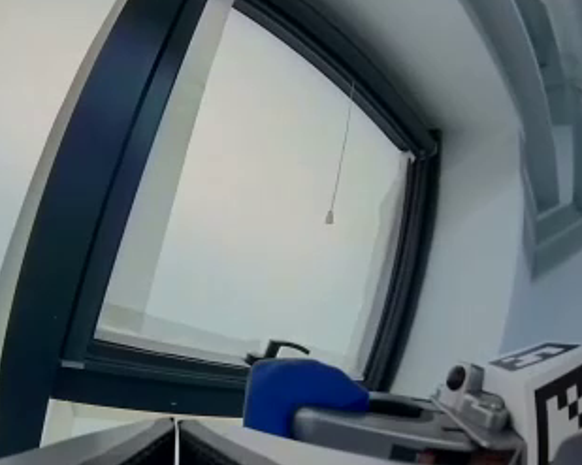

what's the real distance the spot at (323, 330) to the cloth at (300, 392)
24.1 in
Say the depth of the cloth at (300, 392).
6.5 in
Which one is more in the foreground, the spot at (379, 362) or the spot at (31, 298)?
The spot at (31, 298)
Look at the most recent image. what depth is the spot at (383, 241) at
36.8 in
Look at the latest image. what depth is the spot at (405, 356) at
32.7 in
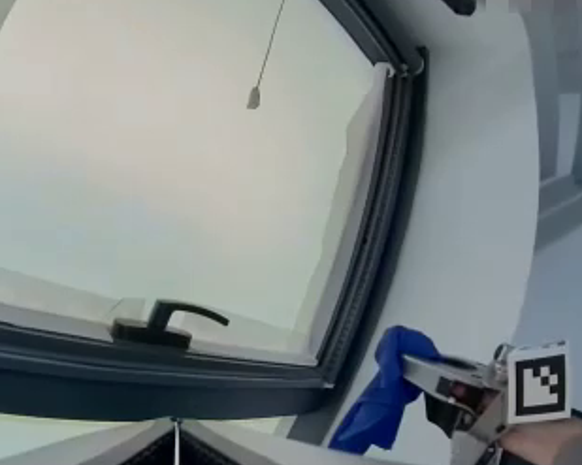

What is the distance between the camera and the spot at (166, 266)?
14.2 in
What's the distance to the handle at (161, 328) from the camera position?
12.8 in
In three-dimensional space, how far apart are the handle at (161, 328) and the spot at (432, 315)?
19.9 in
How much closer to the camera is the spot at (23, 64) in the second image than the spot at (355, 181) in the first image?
24.7 in
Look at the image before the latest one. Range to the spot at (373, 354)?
33.1 in
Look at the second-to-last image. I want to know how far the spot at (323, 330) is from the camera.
29.6 in
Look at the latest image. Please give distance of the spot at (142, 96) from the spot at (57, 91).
4.2 in
